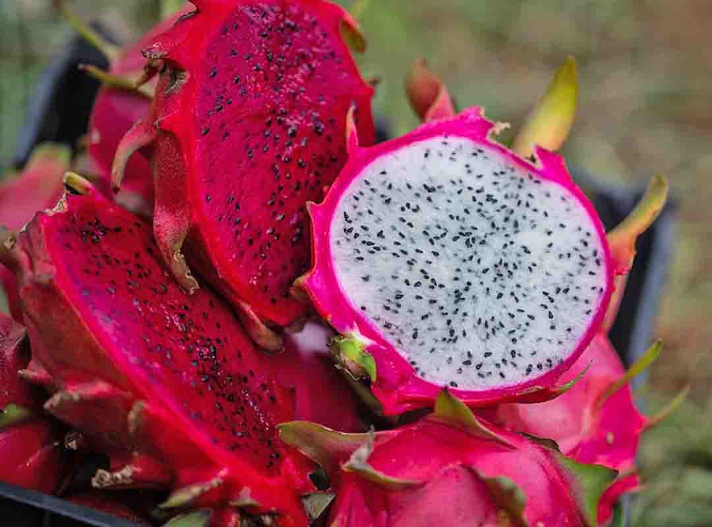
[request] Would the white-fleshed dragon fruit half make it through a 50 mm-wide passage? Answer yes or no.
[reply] No
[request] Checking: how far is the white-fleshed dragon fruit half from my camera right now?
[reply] 399 mm
